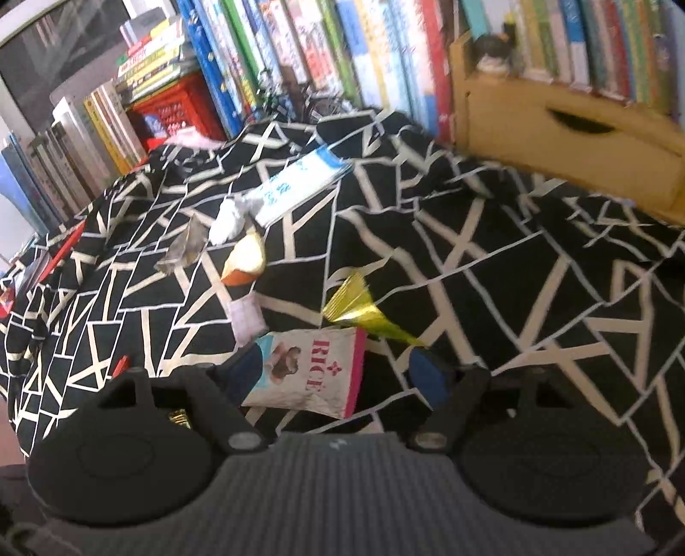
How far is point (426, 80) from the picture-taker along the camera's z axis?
0.998ft

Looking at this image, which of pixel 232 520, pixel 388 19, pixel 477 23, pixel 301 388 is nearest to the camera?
pixel 232 520

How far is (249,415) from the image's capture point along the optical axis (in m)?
0.200

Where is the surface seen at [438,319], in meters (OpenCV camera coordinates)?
(0.069, 0.032, 0.215)

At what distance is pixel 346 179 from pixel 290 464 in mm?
316

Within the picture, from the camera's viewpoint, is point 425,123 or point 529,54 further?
point 425,123

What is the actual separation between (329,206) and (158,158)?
329mm

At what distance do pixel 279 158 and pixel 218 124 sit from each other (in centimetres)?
16.8

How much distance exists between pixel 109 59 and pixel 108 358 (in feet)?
2.437

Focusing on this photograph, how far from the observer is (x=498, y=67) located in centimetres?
23.2

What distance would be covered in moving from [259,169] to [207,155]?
0.113 meters

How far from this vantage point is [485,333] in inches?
7.82

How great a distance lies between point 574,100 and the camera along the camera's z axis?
21.0cm

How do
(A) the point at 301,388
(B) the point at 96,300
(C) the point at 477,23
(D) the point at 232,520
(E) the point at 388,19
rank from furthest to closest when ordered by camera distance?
(B) the point at 96,300 > (E) the point at 388,19 > (C) the point at 477,23 > (A) the point at 301,388 > (D) the point at 232,520

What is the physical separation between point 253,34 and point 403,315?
400 mm

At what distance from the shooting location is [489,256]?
234mm

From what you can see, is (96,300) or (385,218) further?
(96,300)

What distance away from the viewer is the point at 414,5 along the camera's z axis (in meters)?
0.234

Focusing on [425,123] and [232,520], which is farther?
[425,123]

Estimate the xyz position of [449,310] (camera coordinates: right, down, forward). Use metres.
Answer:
(0.078, 0.026, 0.217)

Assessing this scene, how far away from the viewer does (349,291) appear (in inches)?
8.91

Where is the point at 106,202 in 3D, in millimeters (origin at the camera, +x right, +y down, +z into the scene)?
(-362, -111, 390)

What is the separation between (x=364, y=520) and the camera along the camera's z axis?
37mm
